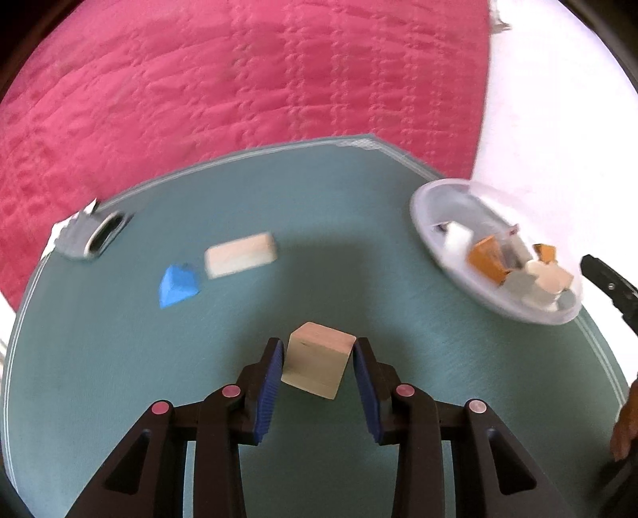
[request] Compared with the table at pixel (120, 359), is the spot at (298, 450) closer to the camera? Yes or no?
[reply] Yes.
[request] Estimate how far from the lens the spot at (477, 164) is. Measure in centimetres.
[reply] Roughly 72.8 centimetres.
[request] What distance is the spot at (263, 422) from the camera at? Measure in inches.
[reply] Looks like 2.9 inches.
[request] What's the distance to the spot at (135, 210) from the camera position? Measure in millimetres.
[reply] Looks like 302 millimetres.
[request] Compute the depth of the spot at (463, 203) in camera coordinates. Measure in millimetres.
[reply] Estimated at 282 millimetres.
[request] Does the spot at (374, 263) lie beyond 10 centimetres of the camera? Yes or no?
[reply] Yes.
